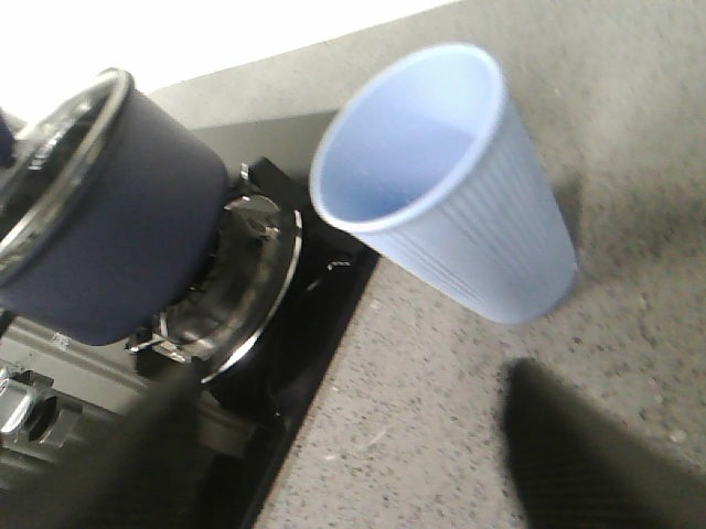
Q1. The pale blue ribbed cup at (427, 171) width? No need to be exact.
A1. 71 millimeters

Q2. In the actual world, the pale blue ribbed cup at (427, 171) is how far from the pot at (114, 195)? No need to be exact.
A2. 167 millimeters

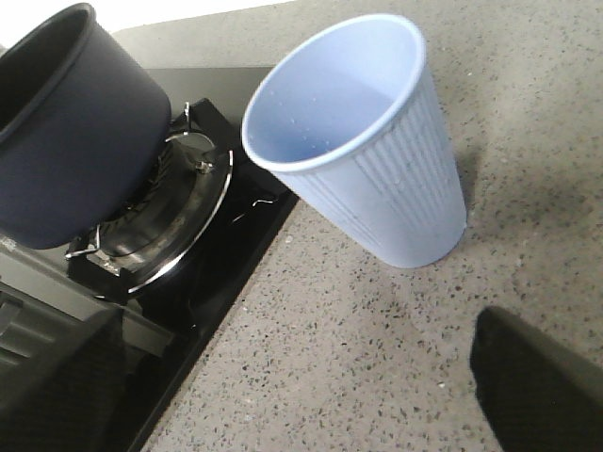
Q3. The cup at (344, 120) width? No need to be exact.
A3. 73 millimeters

